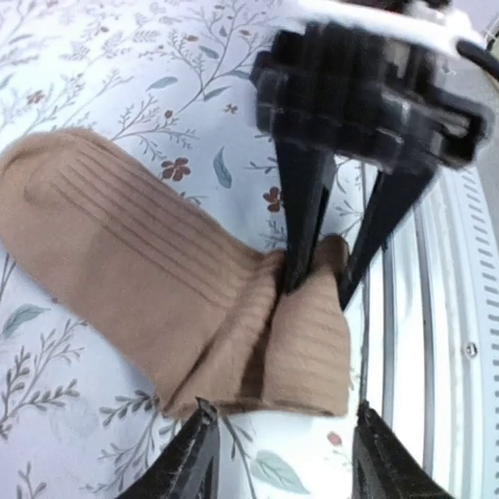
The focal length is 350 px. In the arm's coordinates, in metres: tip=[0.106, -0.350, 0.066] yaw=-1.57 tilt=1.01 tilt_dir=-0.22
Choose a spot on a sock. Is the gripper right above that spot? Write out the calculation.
Sock: pixel (113, 243)
Going straight down, the gripper lands at: (243, 426)
Gap right in the image ≈ -0.070 m
Gap up in the image ≈ 0.078 m
Image right, in the arm's axes = (cos(yaw), sin(yaw)) = (cos(-1.57), sin(-1.57)) = (0.001, -1.000)
Image up, in the arm's axes = (-sin(yaw), cos(yaw)) = (1.000, 0.001)
Move = gap right · image right + gap up · image up = -0.070 · (0.001, -1.000) + 0.078 · (1.000, 0.001) = (0.078, 0.070) m
Goal = tip + move = (0.106, -0.350) + (0.078, 0.070) = (0.184, -0.280) m
Distance to move = √(0.078² + 0.070²) = 0.105 m
Lined up (within 0.02 m)? 0.105 ≥ 0.02, so no
